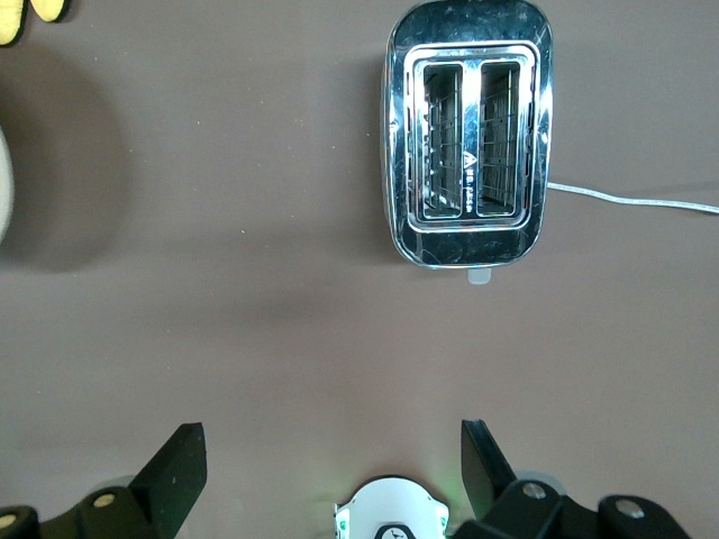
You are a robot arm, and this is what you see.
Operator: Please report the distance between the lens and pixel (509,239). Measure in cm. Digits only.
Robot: 42.5
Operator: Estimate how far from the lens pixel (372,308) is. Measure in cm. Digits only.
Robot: 63.5
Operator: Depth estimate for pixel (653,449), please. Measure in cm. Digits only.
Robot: 69.4
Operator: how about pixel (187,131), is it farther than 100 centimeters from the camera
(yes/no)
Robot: No.
